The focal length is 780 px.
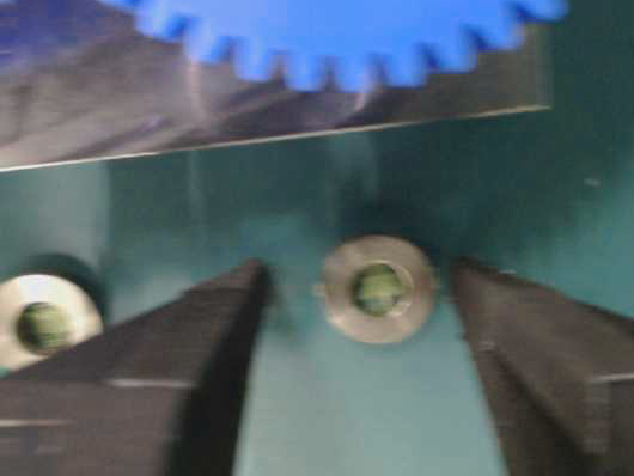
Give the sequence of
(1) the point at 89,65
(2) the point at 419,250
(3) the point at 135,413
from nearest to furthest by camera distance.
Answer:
(3) the point at 135,413 → (1) the point at 89,65 → (2) the point at 419,250

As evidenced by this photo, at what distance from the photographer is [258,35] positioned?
9.8 cm

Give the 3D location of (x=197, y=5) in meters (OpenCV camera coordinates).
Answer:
(-0.015, -0.029, 0.096)

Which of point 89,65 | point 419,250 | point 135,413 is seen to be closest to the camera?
point 135,413

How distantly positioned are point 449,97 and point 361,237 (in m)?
0.035

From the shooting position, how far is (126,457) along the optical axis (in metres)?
0.077

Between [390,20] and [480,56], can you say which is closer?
[390,20]

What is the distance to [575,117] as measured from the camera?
16.4 cm

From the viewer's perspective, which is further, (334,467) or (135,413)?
(334,467)

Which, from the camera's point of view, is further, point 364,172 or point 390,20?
point 364,172

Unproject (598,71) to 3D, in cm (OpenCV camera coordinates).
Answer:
(5.8, -3.4, 16.2)

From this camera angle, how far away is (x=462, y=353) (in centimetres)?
17.3

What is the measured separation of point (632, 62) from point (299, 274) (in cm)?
8.1

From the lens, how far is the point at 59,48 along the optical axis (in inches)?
5.77

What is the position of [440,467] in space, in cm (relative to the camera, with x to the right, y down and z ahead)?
(2.9, 5.3, 17.9)

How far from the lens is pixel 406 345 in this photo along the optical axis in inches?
6.79

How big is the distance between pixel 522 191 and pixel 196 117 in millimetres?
70

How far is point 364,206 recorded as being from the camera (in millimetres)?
166

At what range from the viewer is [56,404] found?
0.085 metres

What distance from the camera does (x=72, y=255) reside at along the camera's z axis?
0.539 feet

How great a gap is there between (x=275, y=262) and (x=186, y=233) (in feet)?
0.066

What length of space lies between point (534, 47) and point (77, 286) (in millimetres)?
106
